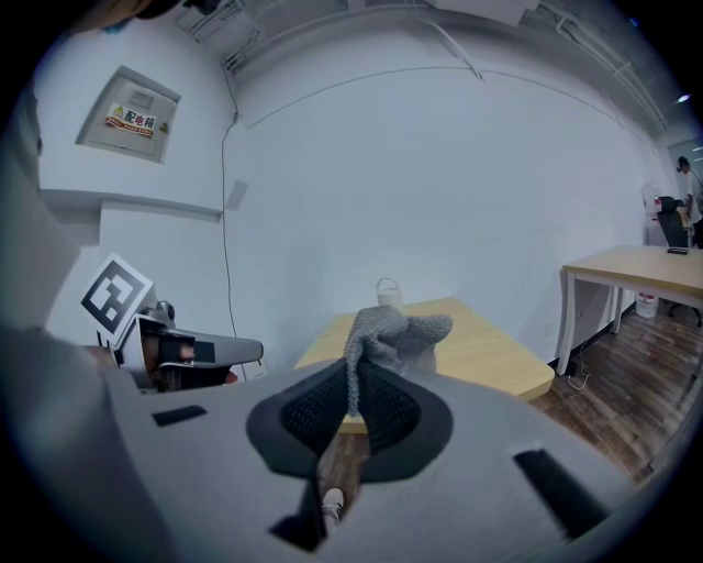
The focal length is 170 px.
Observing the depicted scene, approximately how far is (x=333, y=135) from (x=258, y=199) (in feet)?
1.86

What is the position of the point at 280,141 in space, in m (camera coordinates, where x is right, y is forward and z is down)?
(-0.447, 0.794, -0.836)

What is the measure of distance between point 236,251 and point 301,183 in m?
0.60

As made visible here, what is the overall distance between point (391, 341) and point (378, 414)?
46 millimetres

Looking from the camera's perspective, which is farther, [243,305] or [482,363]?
[243,305]

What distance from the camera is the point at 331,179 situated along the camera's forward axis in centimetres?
77.0

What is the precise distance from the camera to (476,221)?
0.66 meters

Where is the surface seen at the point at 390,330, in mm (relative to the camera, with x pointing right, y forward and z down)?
(24, 106, 35)

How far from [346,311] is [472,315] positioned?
57.1 centimetres

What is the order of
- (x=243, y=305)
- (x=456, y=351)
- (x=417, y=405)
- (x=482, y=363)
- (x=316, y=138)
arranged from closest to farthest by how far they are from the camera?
(x=417, y=405), (x=482, y=363), (x=456, y=351), (x=316, y=138), (x=243, y=305)

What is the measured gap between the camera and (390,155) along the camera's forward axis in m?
0.69

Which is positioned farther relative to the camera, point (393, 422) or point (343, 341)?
point (343, 341)

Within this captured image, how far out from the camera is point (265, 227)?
2.884 ft

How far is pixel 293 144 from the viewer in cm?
78.1

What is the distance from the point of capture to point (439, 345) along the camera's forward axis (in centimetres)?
38.7

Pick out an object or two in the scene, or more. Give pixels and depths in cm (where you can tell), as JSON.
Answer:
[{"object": "container", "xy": [388, 289]}, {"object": "grey knitted cloth", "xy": [394, 334], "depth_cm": 10.7}]

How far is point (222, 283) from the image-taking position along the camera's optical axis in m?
0.82

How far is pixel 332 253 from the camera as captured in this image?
81.9cm
